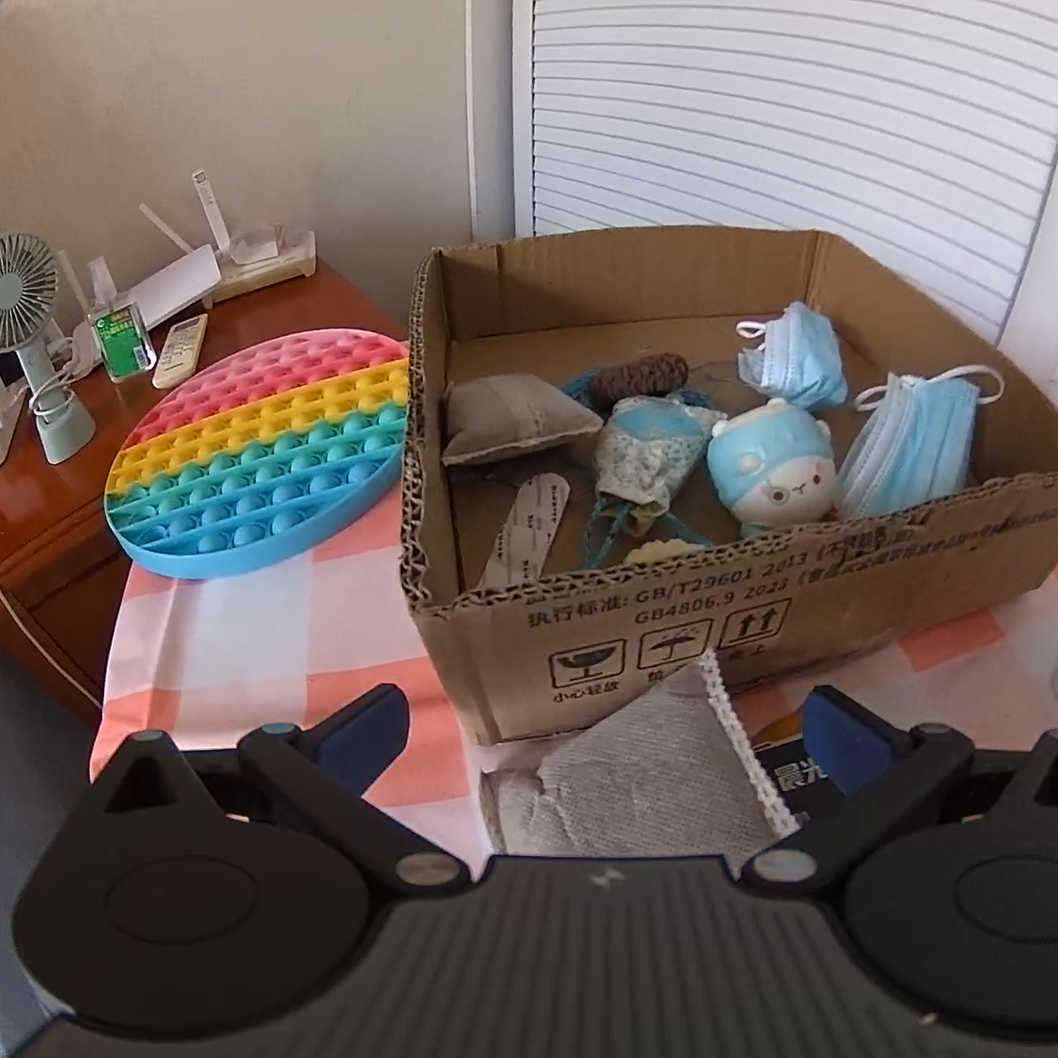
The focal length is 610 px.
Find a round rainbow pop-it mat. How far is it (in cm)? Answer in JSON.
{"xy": [264, 456], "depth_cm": 27.1}
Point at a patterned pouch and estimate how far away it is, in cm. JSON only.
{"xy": [650, 448], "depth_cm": 22.6}
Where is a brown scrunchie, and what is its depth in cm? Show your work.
Position in the image: (642, 377)
Opposite edges: (588, 396), (689, 365)
Size in pixels = √((689 - 588)² + (396 - 365)²) = 106 px
True size ≈ 4.6 cm
Distance from the camera = focal length · true size / size in pixels = 610 · 4.6 / 106 = 26.5 cm
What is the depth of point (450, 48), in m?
0.625
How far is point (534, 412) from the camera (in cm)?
23.0
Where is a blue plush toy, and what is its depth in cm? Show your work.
Position in the image: (772, 473)
Opposite edges: (710, 474), (833, 454)
Size in pixels = √((833 - 710)² + (474 - 454)²) = 125 px
True size ≈ 4.6 cm
Distance from the camera = focal length · true size / size in pixels = 610 · 4.6 / 125 = 22.4 cm
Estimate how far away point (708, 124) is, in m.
0.523
